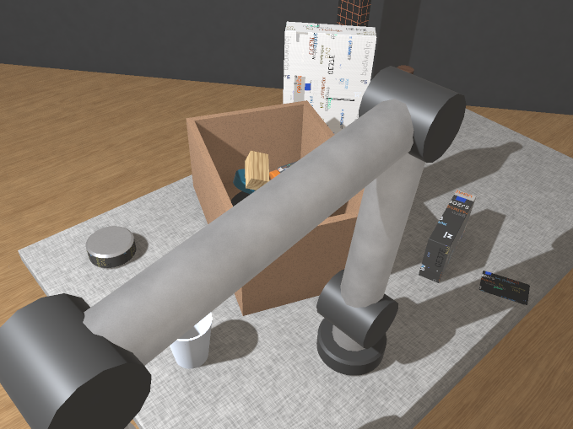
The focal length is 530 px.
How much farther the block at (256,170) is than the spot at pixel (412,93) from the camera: 39 centimetres.
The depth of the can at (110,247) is 96 centimetres.
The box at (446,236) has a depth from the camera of 92 centimetres.
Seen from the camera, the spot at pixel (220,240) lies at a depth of 45 centimetres.
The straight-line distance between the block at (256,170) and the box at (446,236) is 36 centimetres.
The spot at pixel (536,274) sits 99 centimetres from the camera.
